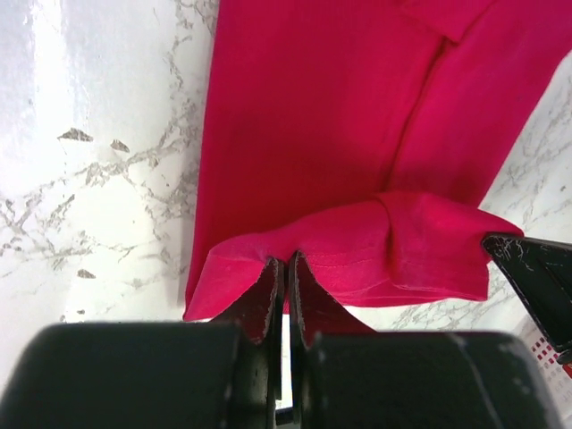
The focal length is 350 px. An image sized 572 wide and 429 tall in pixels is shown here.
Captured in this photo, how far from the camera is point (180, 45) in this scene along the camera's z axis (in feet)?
0.539

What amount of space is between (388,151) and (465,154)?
65mm

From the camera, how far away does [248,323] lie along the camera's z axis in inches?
2.99

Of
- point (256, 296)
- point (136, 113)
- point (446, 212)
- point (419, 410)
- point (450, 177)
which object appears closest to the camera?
point (419, 410)

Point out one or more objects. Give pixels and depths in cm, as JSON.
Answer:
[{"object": "shirt", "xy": [313, 107], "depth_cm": 20.0}]

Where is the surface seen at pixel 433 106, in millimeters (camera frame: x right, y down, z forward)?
(91, -70, 222)

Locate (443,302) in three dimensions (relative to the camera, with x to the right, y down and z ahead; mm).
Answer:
(171, 96, 389)

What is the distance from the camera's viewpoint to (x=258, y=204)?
8.80 inches

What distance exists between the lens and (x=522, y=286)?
23.1cm

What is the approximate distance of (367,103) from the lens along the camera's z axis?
0.209 m

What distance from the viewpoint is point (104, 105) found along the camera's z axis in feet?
0.551

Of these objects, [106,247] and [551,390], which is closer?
[106,247]

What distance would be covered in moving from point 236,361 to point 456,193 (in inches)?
10.80

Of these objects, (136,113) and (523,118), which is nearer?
(136,113)

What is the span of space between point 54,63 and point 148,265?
0.126 metres

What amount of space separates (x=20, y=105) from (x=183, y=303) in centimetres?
15.9

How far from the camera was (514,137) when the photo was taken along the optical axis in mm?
259

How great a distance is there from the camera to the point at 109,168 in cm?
18.6
